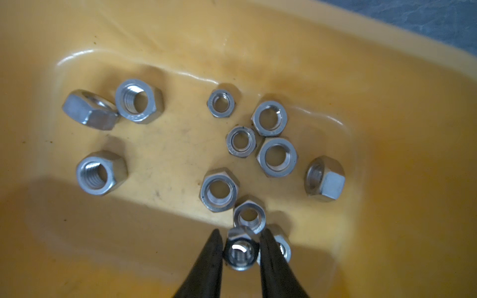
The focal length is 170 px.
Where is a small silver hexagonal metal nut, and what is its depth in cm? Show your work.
Position in the image: (133, 86)
Opposite edges: (130, 120), (147, 84)
Size in pixels = sqrt((147 - 130)^2 + (120 - 84)^2) = 40 px
Actual size ≈ 2.3 cm
Distance = focal length * actual size / size in pixels = 170 * 2.3 / 40 = 9.8 cm
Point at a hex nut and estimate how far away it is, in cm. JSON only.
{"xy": [325, 179], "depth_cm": 9.7}
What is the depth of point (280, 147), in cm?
11.1
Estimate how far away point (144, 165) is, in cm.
11.4
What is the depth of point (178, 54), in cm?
10.2
